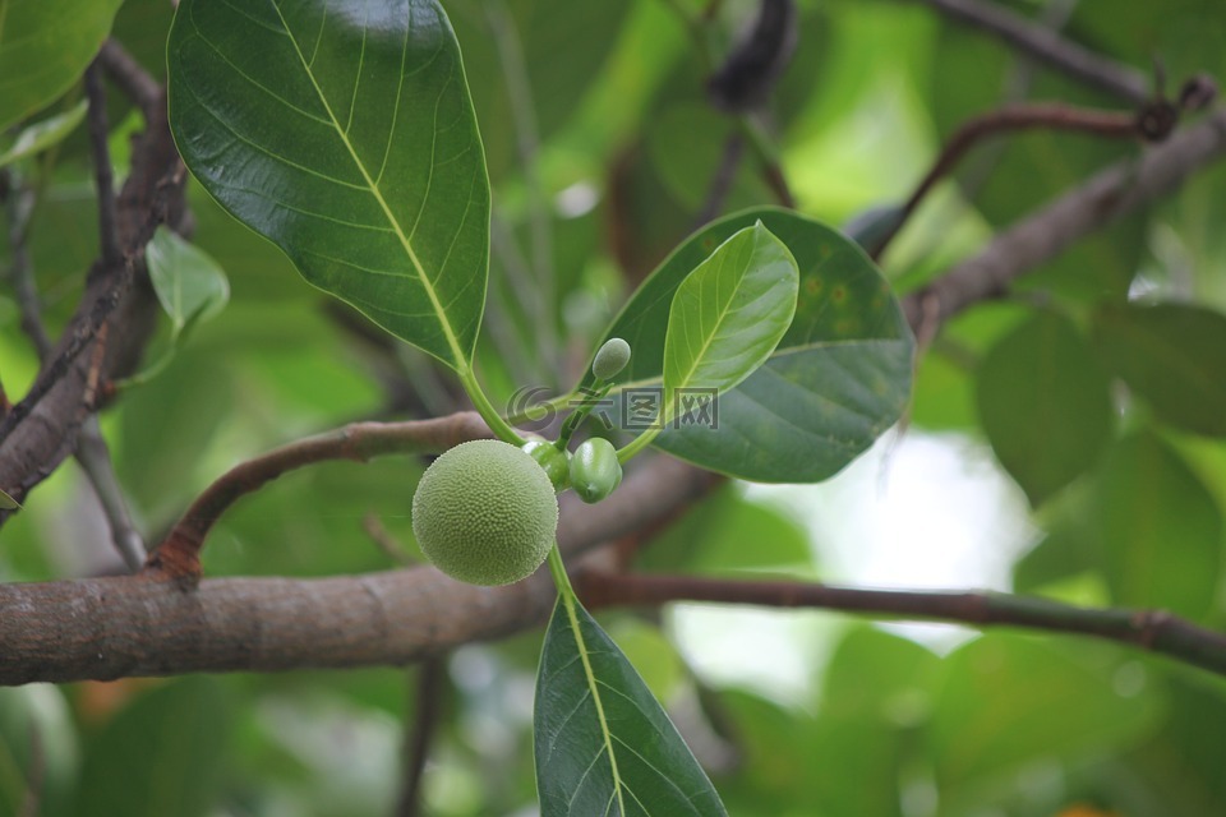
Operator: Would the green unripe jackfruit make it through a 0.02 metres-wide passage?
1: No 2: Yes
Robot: 1
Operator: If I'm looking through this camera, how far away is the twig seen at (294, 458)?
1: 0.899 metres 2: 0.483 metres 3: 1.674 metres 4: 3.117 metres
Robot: 2
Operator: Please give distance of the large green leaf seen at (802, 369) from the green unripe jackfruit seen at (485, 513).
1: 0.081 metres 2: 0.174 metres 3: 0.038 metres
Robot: 2
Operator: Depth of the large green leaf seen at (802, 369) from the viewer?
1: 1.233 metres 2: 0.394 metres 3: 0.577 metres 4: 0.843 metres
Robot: 3
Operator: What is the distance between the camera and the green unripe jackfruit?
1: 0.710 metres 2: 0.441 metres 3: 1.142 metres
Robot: 2
